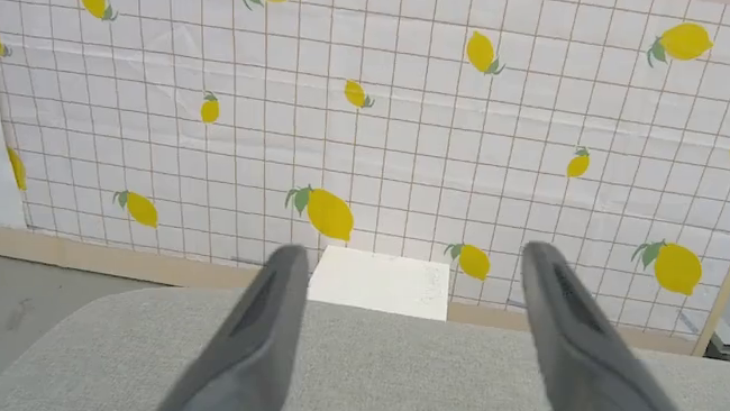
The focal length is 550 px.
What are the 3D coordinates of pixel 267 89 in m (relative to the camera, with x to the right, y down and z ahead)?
(-0.152, -0.184, 0.883)

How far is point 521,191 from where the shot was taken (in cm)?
88.5

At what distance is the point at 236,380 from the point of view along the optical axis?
0.263 feet

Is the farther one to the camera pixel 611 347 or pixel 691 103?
pixel 691 103

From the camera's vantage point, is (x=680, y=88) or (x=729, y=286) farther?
(x=729, y=286)

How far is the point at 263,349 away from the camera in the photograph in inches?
3.32

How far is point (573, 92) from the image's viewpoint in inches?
32.02

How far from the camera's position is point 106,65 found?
2.980 ft

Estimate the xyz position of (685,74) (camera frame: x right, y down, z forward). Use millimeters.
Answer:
(468, -192, 778)

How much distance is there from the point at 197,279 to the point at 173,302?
0.634m

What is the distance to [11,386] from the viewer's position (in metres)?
0.359

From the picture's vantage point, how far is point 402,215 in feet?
3.065

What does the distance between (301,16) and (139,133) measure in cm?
34.8

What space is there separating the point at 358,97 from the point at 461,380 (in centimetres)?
57.9

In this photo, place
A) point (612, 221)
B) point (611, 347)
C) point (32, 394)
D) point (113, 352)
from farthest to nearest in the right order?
point (612, 221), point (113, 352), point (32, 394), point (611, 347)

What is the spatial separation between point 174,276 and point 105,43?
0.433 meters

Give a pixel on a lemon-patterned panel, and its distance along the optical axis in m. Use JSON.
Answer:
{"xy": [404, 85], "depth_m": 0.847}

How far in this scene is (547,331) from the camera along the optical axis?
86mm
